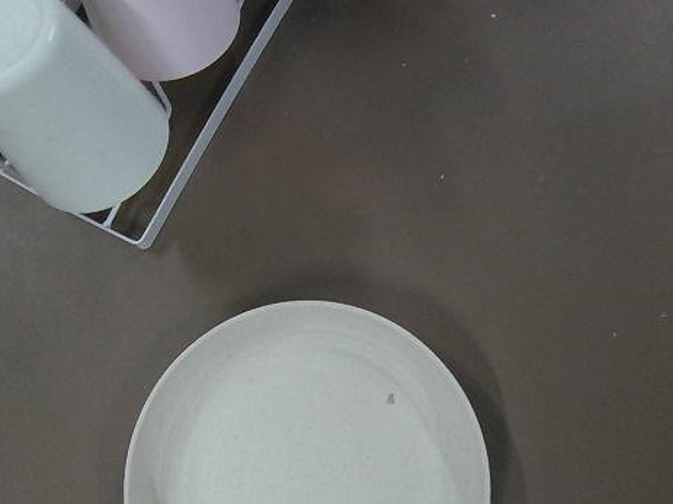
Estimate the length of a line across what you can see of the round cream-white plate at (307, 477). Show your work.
True size: about 19.8 cm
Edges: (125, 475), (490, 475)
Size in pixels = 490 - 125 = 365 px
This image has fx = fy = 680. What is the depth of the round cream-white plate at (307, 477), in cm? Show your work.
Distance = focal length * true size / size in pixels = 680 * 19.8 / 365 = 36.9 cm
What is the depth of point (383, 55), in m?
0.43
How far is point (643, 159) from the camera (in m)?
0.41
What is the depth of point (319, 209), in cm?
41.6
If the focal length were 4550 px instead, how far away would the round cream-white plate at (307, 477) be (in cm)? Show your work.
Distance = focal length * true size / size in pixels = 4550 * 19.8 / 365 = 246.8 cm
